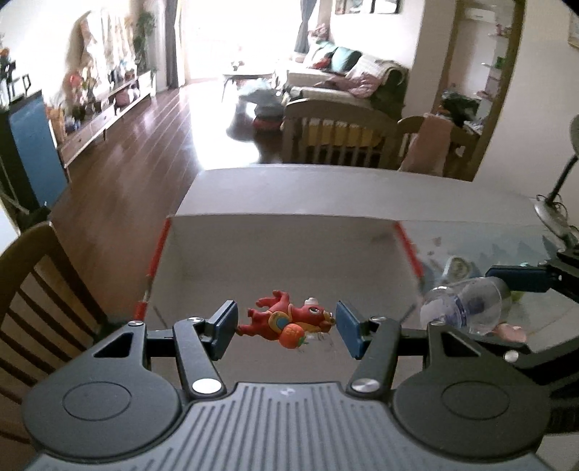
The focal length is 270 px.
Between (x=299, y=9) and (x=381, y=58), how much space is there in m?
2.520

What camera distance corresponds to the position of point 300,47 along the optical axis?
3.763 meters

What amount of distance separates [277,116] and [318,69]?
112.7cm

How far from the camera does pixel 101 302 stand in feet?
3.710

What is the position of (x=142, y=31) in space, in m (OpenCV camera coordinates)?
(-2.177, -3.177, 2.702)

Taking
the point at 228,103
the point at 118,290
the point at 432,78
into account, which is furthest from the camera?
the point at 228,103

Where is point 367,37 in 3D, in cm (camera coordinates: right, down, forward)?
(87.5, -225.7, 225.9)

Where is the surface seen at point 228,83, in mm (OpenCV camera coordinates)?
(-763, -2058, 3028)

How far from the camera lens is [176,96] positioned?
136.88 inches

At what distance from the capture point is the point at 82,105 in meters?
1.923

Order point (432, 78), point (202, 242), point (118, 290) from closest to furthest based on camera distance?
1. point (202, 242)
2. point (118, 290)
3. point (432, 78)

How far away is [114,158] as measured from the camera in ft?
6.900

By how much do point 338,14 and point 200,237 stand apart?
435.7cm

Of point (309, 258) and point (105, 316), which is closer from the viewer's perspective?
point (309, 258)

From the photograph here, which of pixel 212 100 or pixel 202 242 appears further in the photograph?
pixel 212 100

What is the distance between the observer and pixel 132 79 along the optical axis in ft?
8.846

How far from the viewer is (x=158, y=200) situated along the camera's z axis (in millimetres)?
1723

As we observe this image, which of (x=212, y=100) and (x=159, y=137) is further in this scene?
(x=212, y=100)

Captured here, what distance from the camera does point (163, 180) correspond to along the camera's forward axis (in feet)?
6.230

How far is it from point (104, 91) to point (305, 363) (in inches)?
139.21

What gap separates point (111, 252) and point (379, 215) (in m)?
1.499

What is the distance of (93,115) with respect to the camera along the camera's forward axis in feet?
6.680

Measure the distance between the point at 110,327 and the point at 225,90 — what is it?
3.279 metres
